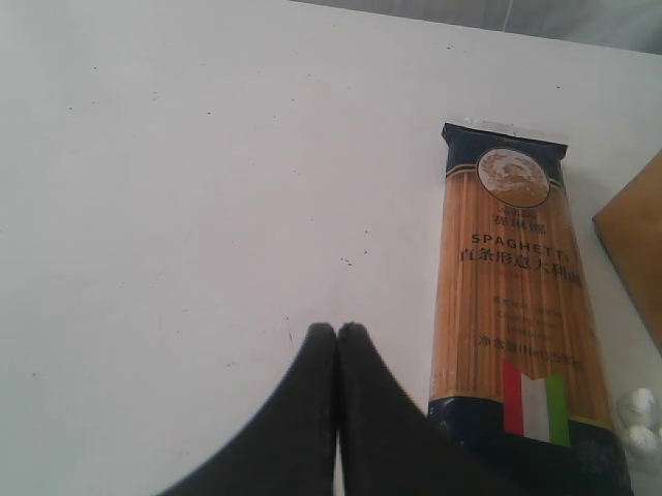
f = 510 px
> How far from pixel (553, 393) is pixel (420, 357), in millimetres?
68 millimetres
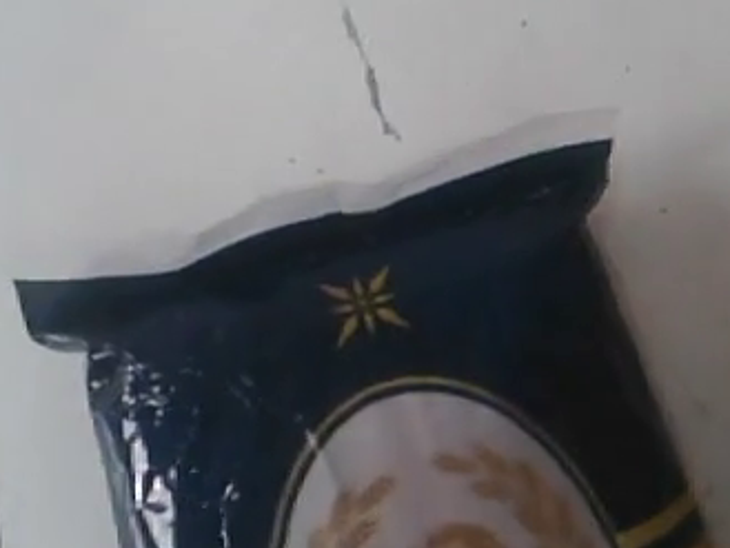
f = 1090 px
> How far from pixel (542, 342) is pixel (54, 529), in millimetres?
88 millimetres
